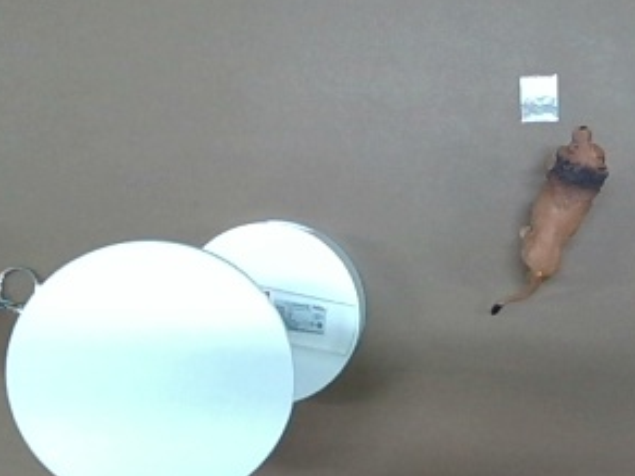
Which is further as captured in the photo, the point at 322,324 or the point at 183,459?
the point at 322,324

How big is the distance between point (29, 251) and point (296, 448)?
8.78 inches

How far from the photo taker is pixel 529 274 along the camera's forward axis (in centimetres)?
54.6

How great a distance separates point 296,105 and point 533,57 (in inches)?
6.15

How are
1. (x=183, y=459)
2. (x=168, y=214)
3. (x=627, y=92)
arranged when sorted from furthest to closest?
(x=168, y=214) → (x=627, y=92) → (x=183, y=459)

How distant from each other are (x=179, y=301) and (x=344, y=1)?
0.279 metres

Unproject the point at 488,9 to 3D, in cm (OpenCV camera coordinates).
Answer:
(11.0, -14.6, 54.4)

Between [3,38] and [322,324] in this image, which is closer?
[322,324]

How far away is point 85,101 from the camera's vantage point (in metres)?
0.583

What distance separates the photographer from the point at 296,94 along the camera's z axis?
564mm

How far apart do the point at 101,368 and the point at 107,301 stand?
0.028 metres

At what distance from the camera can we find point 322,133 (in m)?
0.563

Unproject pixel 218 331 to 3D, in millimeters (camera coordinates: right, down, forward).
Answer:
(-40, 39, 355)

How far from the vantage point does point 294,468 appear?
577 millimetres

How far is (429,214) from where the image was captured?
55.5 cm

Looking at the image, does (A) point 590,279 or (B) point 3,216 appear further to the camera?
(B) point 3,216

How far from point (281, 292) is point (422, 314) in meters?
0.095

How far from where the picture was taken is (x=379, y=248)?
0.561 meters

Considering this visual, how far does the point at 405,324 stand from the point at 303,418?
0.095 m

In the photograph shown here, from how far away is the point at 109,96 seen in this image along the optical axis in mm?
581

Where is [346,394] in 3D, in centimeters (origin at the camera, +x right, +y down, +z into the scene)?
(2.0, 10.7, 56.9)

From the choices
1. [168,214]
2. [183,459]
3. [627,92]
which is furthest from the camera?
[168,214]

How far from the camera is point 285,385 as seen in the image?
0.359 meters
